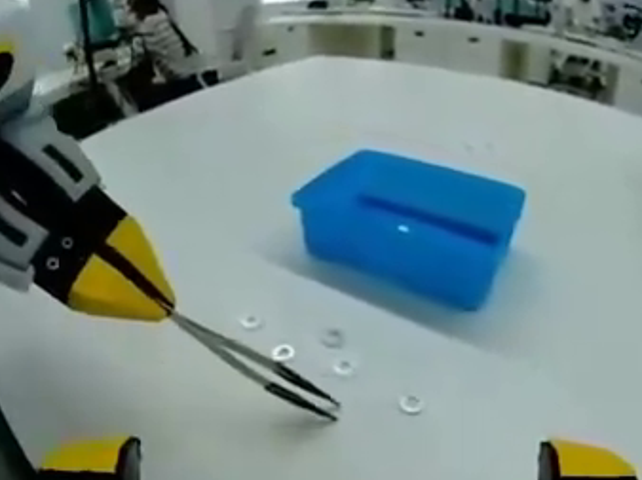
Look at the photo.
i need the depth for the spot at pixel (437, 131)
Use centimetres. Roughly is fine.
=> 57 cm from the camera.
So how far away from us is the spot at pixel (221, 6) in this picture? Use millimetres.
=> Close to 3494 mm.
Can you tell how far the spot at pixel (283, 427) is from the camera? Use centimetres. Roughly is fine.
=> Looks like 21 cm.
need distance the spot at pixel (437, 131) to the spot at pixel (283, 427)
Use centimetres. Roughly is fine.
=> About 49 cm, straight-line.
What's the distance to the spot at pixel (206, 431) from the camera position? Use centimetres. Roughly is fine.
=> Approximately 21 cm.
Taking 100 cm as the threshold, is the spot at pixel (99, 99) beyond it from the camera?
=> Yes
